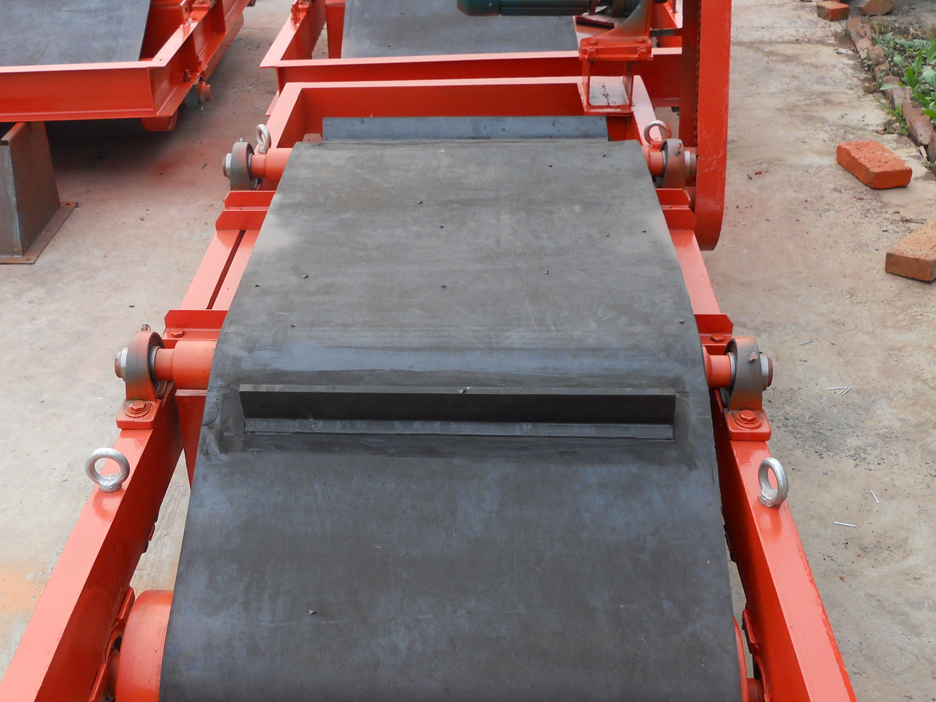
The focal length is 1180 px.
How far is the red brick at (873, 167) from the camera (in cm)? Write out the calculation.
Opposite edges: (844, 142), (905, 186)
True size ≈ 22.1 cm
Size in pixels = sqrt((905 - 844)^2 + (186 - 142)^2) = 75 px
Depth = focal length * true size / size in pixels = 1180 * 22.1 / 75 = 347.7 cm
